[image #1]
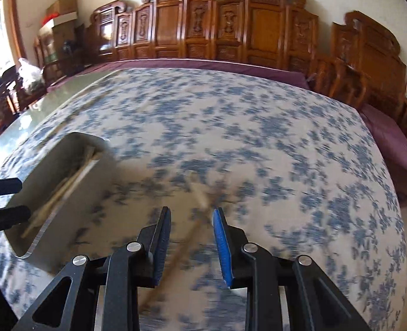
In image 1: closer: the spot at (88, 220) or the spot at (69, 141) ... the spot at (88, 220)
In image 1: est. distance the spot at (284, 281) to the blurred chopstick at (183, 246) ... 14.0 cm
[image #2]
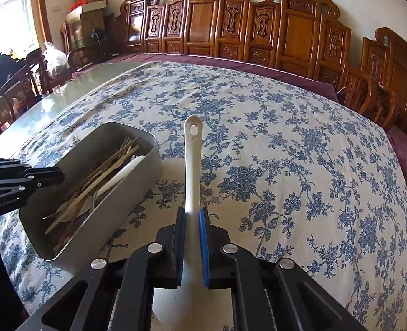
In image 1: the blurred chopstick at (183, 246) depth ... 18.5 cm
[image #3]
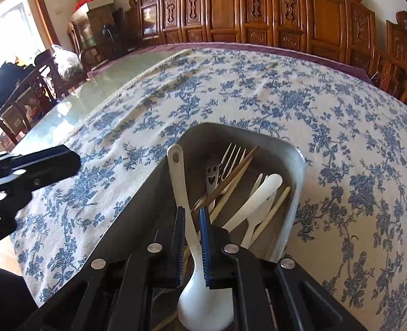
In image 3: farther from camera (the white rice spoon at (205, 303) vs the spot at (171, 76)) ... the spot at (171, 76)
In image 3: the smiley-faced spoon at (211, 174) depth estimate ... 19.5 cm
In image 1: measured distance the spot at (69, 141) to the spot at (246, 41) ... 117.0 cm
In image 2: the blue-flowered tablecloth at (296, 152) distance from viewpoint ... 28.7 cm
